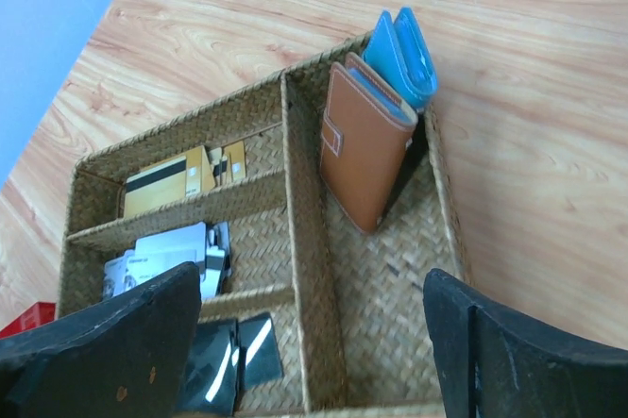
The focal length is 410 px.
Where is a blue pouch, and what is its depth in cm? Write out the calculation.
Location: (397, 56)
Endpoints: (384, 79), (423, 39)
Size in pixels = √((423 − 384)² + (79 − 39)²) = 56 px
Real size ≈ 3.4 cm
Depth = focal length × real size ÷ size in pixels = 410 × 3.4 ÷ 56 = 24.9 cm
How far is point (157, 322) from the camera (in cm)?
11.1
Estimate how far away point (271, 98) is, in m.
0.349
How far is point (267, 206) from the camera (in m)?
0.352
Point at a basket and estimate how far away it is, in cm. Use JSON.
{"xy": [332, 278], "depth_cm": 30.8}
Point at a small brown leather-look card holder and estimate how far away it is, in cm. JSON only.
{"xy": [368, 117], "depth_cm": 24.6}
